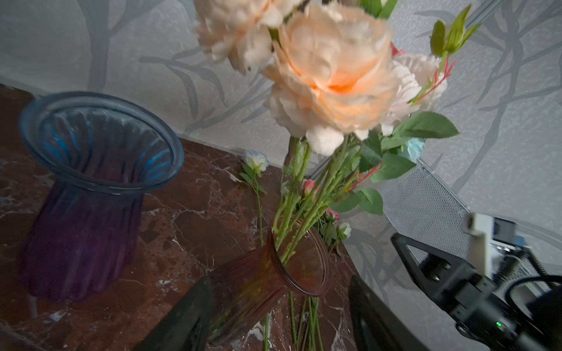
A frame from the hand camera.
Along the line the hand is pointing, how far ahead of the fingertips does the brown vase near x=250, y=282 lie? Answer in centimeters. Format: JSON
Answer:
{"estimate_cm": 10.1}
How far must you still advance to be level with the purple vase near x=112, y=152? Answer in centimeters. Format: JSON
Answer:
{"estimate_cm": 12.2}
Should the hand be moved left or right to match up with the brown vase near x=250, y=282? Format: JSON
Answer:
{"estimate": "left"}
